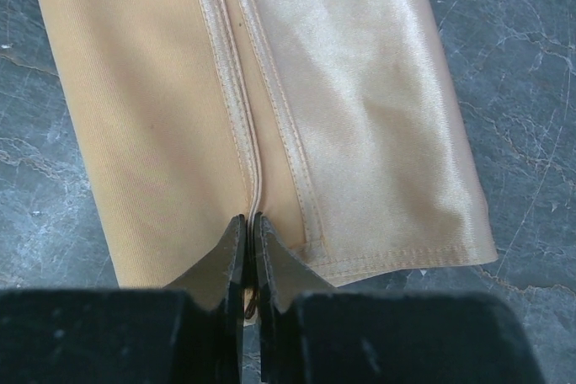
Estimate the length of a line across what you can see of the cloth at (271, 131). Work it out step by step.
Actual size ~ 16.1 cm
Edge pixels: (75, 133), (464, 130)
Apparent size = sqrt((464 - 75)**2 + (133 - 130)**2) = 389 px
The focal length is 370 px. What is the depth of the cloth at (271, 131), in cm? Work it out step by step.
Distance = focal length * actual size / apparent size = 370 * 16.1 / 389 = 15.3 cm
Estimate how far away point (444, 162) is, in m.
0.154
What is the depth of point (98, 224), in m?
0.150
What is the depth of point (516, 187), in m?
0.175
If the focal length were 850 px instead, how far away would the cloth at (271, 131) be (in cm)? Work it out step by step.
Distance = focal length * actual size / apparent size = 850 * 16.1 / 389 = 35.2 cm
